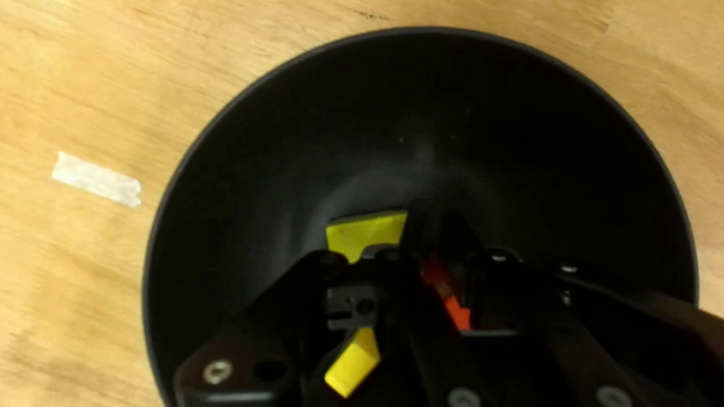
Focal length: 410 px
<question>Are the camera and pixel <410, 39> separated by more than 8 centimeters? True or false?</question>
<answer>True.</answer>
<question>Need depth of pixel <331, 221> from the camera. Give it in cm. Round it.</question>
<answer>Pixel <331, 221> lies at roughly 19 centimeters from the camera.</answer>
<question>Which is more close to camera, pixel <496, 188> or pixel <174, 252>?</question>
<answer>In this photo, of pixel <496, 188> and pixel <174, 252>, the one closer to the camera is pixel <174, 252>.</answer>
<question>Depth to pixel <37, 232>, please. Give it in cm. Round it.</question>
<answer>The camera depth at pixel <37, 232> is 19 centimeters.</answer>
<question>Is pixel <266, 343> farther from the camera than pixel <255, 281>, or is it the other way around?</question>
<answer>Comparing pixel <255, 281> and pixel <266, 343>, the more distant object is pixel <255, 281>.</answer>
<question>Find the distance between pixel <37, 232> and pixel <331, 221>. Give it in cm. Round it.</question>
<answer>From pixel <37, 232> to pixel <331, 221> it is 14 centimeters.</answer>
